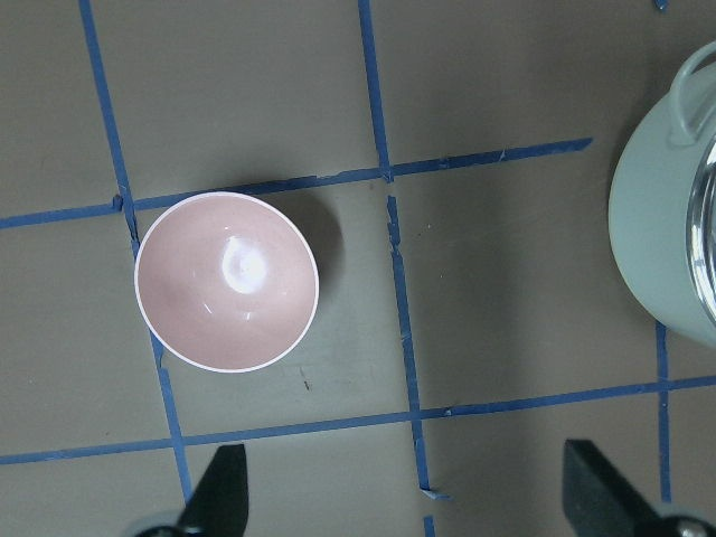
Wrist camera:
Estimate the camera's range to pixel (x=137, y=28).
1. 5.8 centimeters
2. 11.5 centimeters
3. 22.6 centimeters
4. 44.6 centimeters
4.
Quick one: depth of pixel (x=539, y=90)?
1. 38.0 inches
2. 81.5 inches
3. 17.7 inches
3.
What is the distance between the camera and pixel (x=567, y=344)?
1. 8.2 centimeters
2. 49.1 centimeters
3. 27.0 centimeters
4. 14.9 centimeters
2.
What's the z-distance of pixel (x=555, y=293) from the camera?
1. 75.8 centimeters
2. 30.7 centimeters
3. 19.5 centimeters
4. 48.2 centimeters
4.
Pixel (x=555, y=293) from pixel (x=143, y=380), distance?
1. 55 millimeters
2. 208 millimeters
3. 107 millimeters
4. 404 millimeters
4.
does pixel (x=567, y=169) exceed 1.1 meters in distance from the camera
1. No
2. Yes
1.
